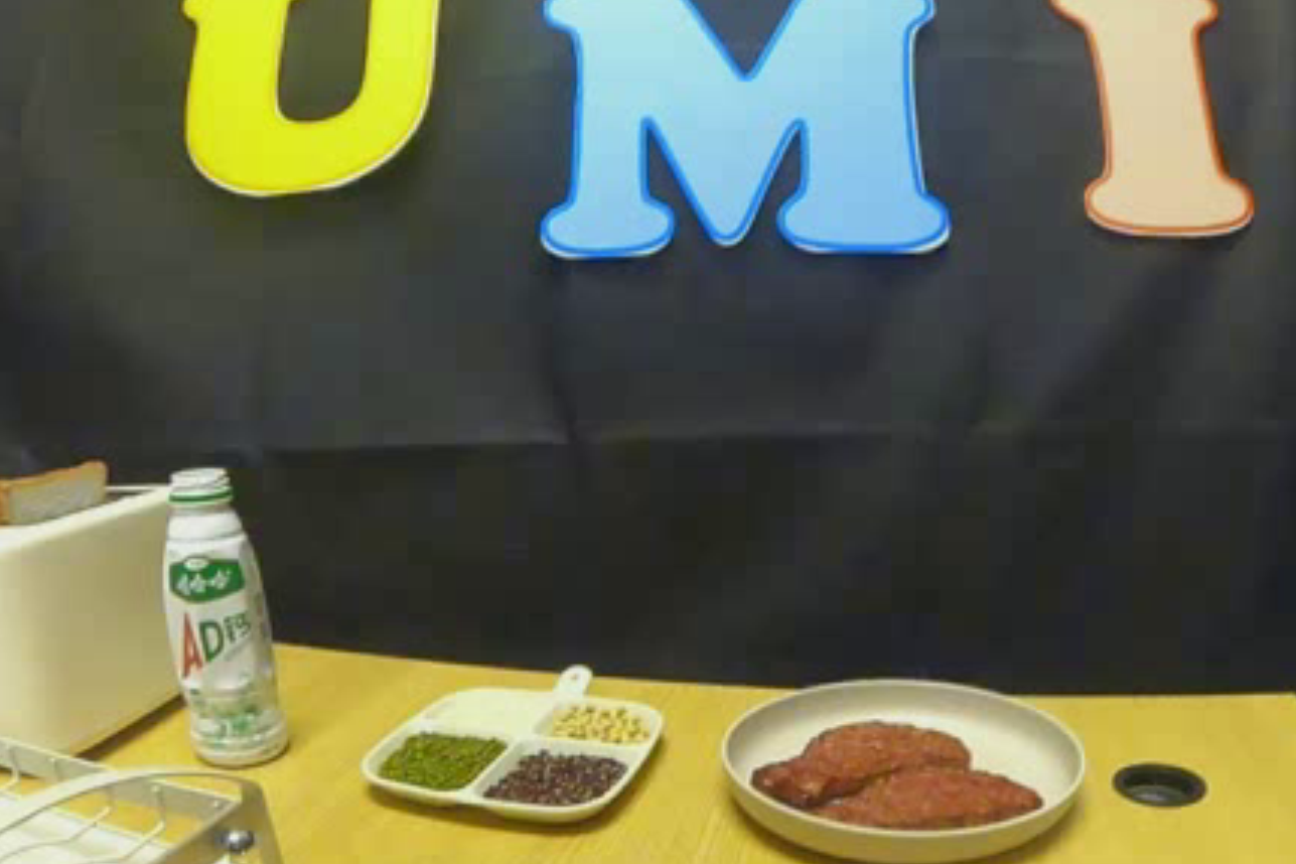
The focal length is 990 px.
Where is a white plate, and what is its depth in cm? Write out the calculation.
Position in the image: (1013, 738)
Opposite edges: (726, 773), (1086, 773)
Span in the image = 1086 - 726 = 360 px
Physical span ~ 19.7 cm
Depth = focal length * physical span / span in the image = 990 * 19.7 / 360 = 54.2 cm
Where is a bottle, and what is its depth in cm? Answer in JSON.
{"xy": [206, 557], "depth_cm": 50.9}
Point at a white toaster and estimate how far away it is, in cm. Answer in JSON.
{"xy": [34, 593], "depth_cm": 47.9}
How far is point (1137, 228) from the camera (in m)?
0.776
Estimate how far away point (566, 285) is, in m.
0.811
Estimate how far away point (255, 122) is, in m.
0.784
